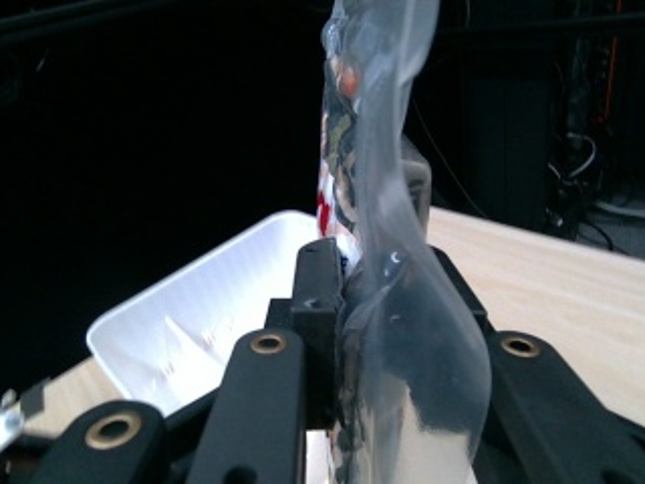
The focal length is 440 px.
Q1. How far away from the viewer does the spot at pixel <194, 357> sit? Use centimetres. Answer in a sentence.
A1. The camera sees the spot at pixel <194, 357> at a depth of 43.3 centimetres.

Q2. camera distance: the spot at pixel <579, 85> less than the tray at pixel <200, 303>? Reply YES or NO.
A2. NO

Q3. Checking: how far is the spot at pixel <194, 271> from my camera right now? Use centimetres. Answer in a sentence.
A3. The camera is separated from the spot at pixel <194, 271> by 43.8 centimetres.

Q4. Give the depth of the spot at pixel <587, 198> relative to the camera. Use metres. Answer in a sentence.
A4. The range from the camera to the spot at pixel <587, 198> is 1.565 metres.

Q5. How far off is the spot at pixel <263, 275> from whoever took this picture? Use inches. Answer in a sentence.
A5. The camera is separated from the spot at pixel <263, 275> by 19.4 inches.

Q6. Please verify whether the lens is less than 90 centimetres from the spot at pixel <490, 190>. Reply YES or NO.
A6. NO

